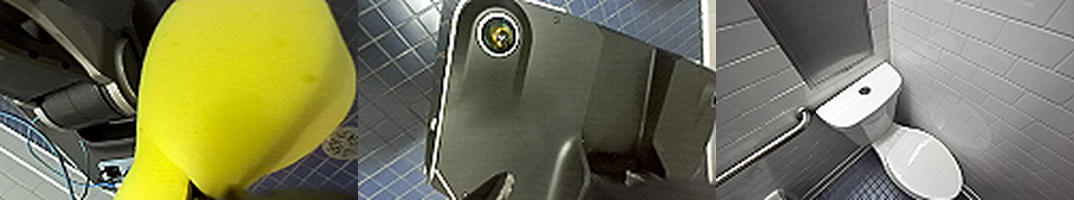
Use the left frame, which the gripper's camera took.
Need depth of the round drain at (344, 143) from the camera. In camera coordinates, the round drain at (344, 143) has a depth of 59.3 cm.
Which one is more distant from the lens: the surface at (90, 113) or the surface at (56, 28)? When the surface at (90, 113) and the surface at (56, 28) are compared by camera distance, the farther is the surface at (90, 113).
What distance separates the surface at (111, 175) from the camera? The surface at (111, 175) has a depth from the camera of 41.6 cm.
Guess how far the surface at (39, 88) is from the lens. Along the camera's viewing axis, the surface at (39, 88) is 24.1 cm out.
